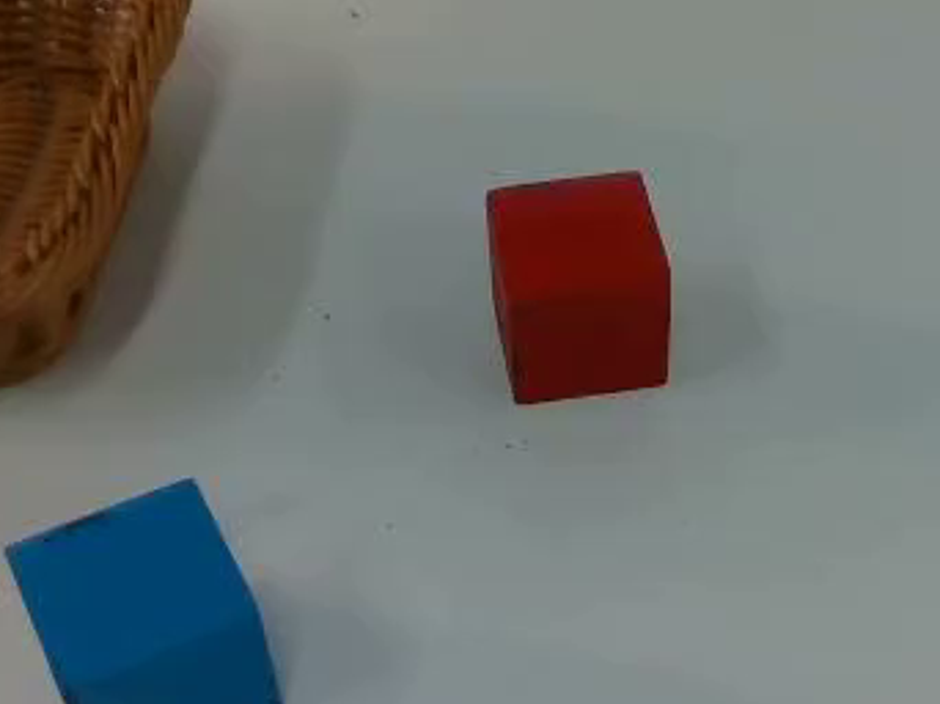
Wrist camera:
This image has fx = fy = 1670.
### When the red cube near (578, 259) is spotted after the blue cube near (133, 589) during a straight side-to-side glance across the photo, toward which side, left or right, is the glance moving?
Right.

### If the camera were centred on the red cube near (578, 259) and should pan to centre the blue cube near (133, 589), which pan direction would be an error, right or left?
Right.

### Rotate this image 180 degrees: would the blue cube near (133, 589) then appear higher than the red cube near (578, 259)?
Yes.

